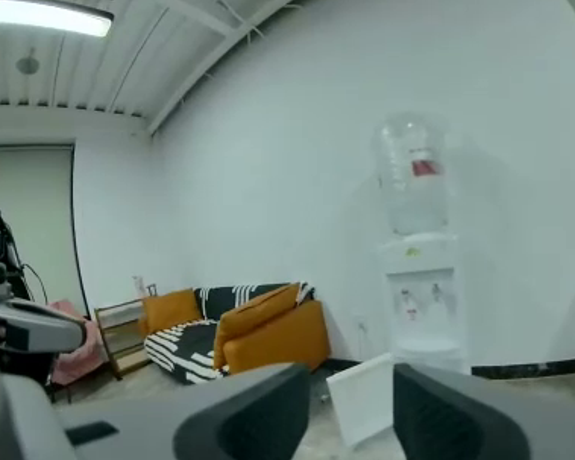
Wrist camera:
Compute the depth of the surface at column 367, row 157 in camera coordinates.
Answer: Looks like 45.5 inches.
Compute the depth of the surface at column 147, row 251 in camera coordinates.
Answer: Looks like 107.1 inches.
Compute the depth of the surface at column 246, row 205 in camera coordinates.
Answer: Looks like 72.4 inches.
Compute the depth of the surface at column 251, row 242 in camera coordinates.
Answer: Looks like 71.8 inches.
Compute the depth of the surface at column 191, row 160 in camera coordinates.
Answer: Looks like 96.2 inches.
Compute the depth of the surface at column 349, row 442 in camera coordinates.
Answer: Looks like 27.1 inches.
